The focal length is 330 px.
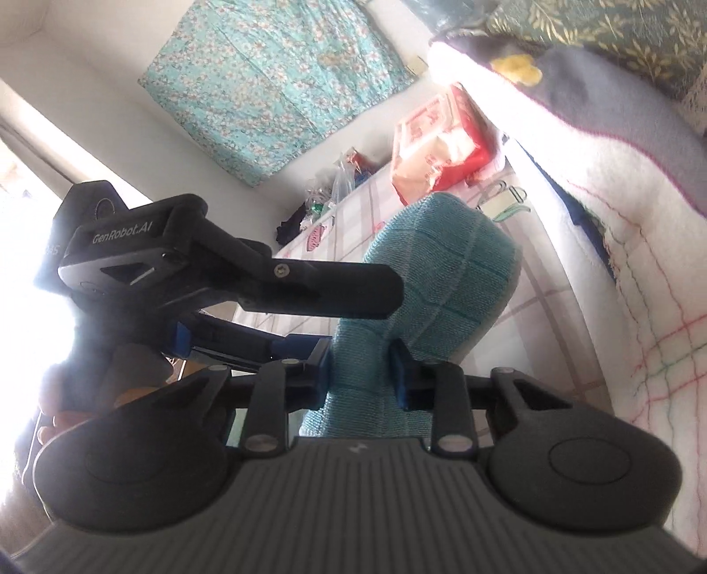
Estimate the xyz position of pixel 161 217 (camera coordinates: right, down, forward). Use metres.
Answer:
(-0.069, -0.020, 0.101)

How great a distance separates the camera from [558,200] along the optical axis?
0.21 m

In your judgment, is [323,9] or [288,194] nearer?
[323,9]

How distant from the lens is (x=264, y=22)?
1430 mm

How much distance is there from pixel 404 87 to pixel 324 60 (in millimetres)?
484

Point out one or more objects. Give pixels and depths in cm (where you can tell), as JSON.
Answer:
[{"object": "teal floral fabric", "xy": [274, 74], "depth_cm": 167.3}, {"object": "teal cloth", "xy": [442, 282]}]

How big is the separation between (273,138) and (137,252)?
2.12 meters

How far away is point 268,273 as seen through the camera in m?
0.12

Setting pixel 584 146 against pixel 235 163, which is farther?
pixel 235 163

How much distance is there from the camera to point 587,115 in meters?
0.15

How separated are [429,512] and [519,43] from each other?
39.4 cm

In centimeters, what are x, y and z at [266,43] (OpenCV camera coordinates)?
(-52.8, -133.3, 152.8)

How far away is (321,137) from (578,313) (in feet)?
6.64

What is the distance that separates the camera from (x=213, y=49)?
155.3 cm

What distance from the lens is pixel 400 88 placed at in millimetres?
1684

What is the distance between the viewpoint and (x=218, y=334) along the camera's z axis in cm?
18.3

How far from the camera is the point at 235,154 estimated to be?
2066mm

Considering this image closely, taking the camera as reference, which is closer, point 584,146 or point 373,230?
point 584,146
